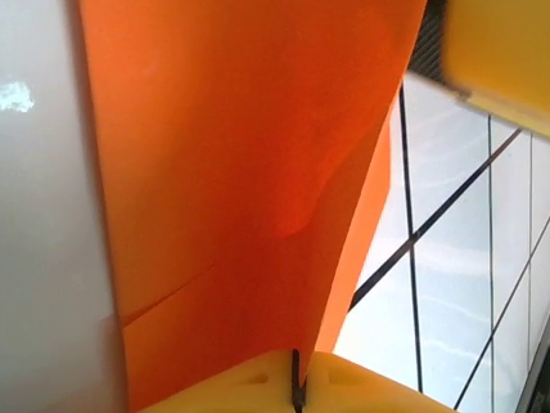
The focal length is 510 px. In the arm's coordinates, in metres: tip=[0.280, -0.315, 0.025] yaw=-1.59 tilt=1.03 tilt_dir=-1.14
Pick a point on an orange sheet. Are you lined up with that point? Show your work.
Orange sheet: at (252, 8)
Spot straight below the gripper: (234, 357)
Error right in the picture ≈ -0.005 m (measured parallel to the ground, though from here the point appears right of the landing spot)
Error up in the picture ≈ 0.067 m
Picture right, in the arm's axes = (cos(yaw), sin(yaw)) = (cos(-1.59), sin(-1.59)) = (-0.019, -1.000)
Picture up, in the arm's axes = (-sin(yaw), cos(yaw)) = (1.000, -0.019)
Move = error right × picture right + error up × picture up = -0.005 × (-0.019, -1.000) + 0.067 × (1.000, -0.019) = (0.067, 0.004) m
Target = tip + move = (0.280, -0.315) + (0.067, 0.004) = (0.347, -0.311) m
Length of the move = √(0.067² + 0.004²) = 0.067 m
Lined up (within 0.02 m)? 0.067 ≥ 0.02, so no
